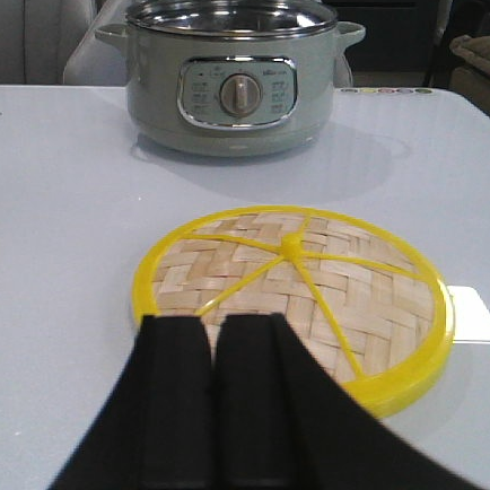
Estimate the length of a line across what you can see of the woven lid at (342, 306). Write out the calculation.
Real span ≈ 21.4 cm
Opposite edges: (167, 236), (449, 350)
Apparent span = √((449 − 167)² + (350 − 236)²) = 304 px
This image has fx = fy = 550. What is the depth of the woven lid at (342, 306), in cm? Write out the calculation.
Depth = focal length × real span ÷ apparent span = 550 × 21.4 ÷ 304 = 38.7 cm
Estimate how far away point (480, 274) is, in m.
0.437
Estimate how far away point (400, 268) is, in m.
0.396
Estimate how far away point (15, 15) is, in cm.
147.2
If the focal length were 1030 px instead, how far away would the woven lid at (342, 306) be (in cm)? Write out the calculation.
Depth = focal length × real span ÷ apparent span = 1030 × 21.4 ÷ 304 = 72.5 cm
